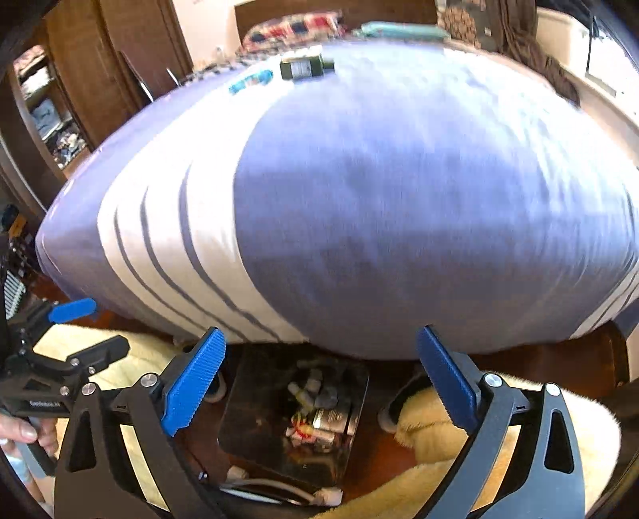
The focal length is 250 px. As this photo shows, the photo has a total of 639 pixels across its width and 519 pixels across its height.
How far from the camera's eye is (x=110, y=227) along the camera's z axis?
0.629 ft

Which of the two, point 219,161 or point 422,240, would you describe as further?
point 219,161

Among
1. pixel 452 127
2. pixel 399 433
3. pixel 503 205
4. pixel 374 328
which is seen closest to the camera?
pixel 503 205

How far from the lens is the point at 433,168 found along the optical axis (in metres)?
0.13

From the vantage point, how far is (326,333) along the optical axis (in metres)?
0.25

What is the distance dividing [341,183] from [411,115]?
9.0 cm

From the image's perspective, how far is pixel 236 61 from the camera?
100.7cm

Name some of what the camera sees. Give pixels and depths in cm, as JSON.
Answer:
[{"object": "bin", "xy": [296, 419], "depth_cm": 45.9}, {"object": "bed", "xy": [399, 200], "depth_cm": 13.8}, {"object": "blue scrap", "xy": [252, 82], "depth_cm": 31.7}]

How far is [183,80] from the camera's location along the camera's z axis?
1.30 m

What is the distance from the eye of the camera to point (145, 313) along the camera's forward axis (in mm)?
309

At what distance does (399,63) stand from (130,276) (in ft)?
1.76

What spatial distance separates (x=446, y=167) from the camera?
132 millimetres

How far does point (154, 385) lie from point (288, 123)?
0.630 feet

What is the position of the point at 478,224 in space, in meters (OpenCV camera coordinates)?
(0.099, -0.024, 0.128)

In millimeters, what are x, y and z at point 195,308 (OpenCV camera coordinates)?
(-140, 51, 252)

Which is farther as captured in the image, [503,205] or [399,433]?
[399,433]

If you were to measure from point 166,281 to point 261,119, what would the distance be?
0.581ft

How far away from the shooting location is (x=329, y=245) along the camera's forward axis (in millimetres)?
153
